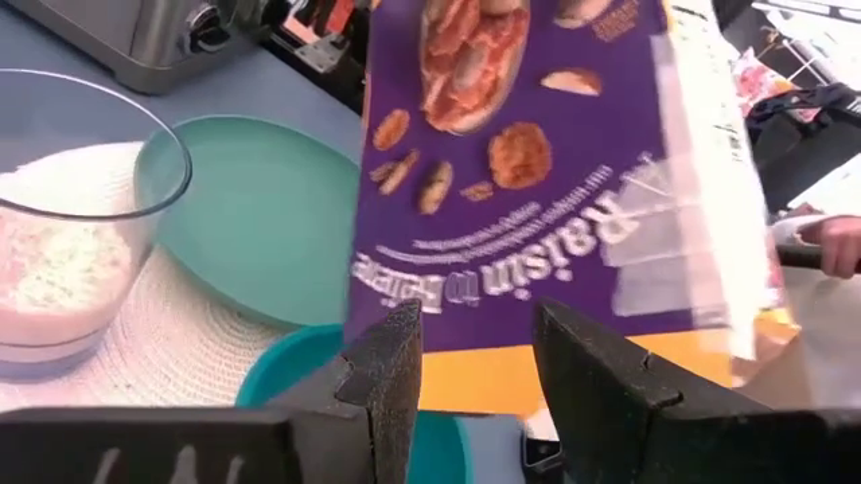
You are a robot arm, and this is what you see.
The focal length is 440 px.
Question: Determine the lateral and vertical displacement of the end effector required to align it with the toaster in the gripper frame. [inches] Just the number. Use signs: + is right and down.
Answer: (-10.5, -3.9)

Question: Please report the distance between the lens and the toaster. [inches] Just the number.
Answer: 15.8

